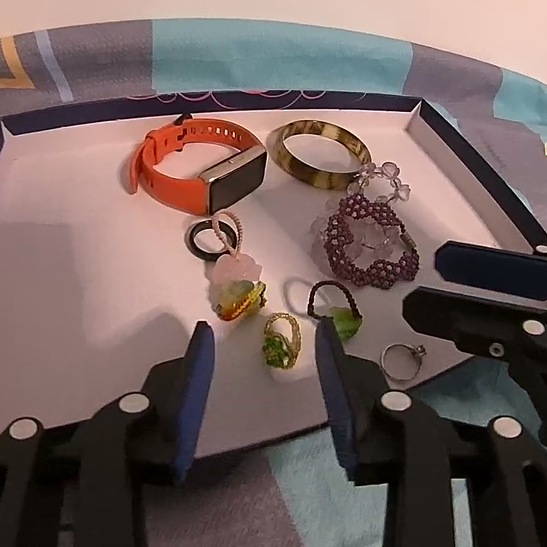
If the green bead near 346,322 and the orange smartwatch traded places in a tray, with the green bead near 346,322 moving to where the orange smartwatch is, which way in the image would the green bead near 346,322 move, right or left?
Left
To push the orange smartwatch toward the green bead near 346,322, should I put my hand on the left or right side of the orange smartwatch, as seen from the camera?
Left
